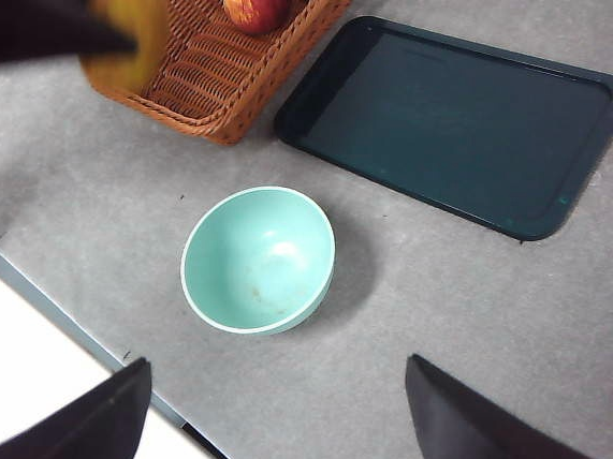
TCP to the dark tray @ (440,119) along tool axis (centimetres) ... 33
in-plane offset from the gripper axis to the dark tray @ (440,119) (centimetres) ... right 14, up 3
